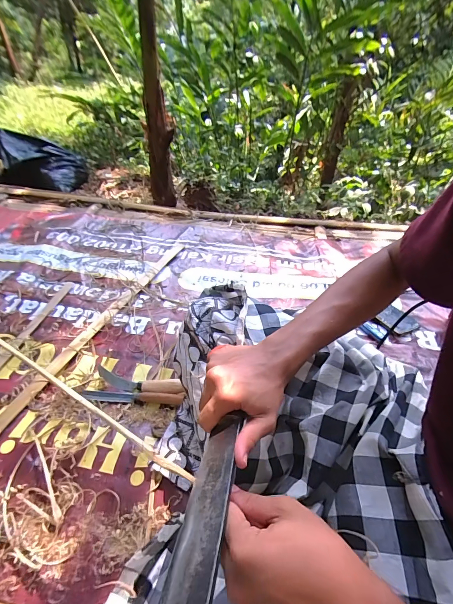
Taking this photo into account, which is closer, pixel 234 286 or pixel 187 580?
pixel 187 580

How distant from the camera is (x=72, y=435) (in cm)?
52.9

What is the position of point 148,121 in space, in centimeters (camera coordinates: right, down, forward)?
(-44.6, -103.3, 175.9)

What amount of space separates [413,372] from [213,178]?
90.44 inches

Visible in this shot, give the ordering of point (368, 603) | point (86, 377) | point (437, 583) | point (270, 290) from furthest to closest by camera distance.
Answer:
point (270, 290), point (86, 377), point (437, 583), point (368, 603)

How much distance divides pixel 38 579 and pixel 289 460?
0.360 metres

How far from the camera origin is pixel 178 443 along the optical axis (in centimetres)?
51.5

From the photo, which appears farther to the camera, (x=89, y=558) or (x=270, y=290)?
(x=270, y=290)

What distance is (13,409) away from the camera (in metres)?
0.556

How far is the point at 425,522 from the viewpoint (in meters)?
0.285

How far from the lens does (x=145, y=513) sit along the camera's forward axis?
1.484ft

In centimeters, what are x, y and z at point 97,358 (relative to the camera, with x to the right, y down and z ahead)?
(-27.6, 12.2, 65.8)

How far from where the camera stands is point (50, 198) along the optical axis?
132.0 centimetres

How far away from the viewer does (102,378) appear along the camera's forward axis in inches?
24.49

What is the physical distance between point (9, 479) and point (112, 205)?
1.010 m

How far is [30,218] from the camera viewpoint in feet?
3.834

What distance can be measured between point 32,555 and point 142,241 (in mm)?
844

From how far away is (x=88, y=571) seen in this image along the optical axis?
40.9 centimetres

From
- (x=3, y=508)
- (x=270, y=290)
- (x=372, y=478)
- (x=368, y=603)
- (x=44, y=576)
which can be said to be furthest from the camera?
(x=270, y=290)

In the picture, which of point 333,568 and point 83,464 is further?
point 83,464

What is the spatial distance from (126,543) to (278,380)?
33.5 centimetres

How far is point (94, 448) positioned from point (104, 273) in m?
0.524

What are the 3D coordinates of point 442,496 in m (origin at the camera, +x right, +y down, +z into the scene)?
(0.199, 0.179, 0.283)
